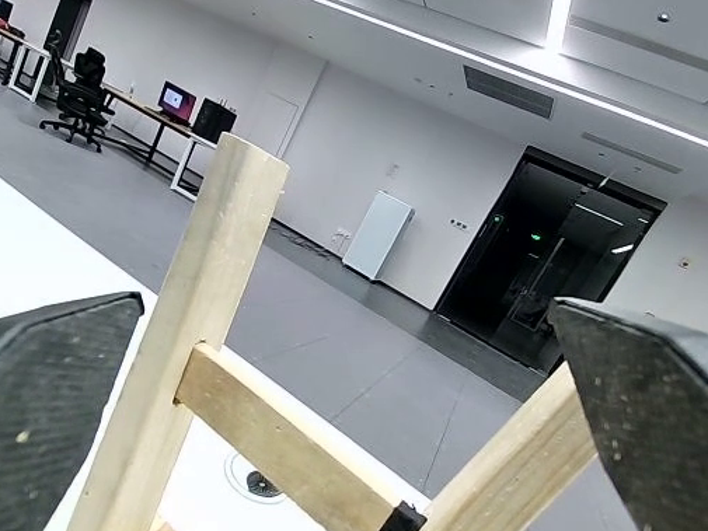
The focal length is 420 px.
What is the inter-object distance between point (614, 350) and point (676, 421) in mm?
15

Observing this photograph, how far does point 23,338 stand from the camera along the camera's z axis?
0.193ft

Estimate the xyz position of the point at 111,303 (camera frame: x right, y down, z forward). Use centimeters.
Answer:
(-4.7, 0.7, 8.3)

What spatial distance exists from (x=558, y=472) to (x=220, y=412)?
13.0 cm

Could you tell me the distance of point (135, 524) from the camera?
19.2cm

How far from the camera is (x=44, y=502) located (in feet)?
0.209

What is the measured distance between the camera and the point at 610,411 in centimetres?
7.3

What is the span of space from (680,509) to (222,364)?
162 mm

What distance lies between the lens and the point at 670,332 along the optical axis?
0.062m

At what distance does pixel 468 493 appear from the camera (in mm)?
140

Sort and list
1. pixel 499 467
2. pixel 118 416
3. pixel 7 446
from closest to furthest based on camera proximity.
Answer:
pixel 7 446 → pixel 499 467 → pixel 118 416

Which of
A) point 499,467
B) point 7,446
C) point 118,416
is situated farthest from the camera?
point 118,416

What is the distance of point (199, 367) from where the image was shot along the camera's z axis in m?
0.185

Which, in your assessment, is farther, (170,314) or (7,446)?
(170,314)

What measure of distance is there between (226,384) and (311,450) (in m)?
0.046

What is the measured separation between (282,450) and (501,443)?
0.275 ft

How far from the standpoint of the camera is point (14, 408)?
0.187 ft

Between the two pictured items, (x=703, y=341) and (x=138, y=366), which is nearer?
(x=703, y=341)

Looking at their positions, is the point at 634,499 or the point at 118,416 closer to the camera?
the point at 634,499

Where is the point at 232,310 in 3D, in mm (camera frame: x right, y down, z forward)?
(-59, 22, 205)

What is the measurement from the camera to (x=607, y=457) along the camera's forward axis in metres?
0.074

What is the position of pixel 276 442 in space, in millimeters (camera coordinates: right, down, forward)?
(-31, 72, 170)

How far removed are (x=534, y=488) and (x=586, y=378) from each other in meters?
0.073
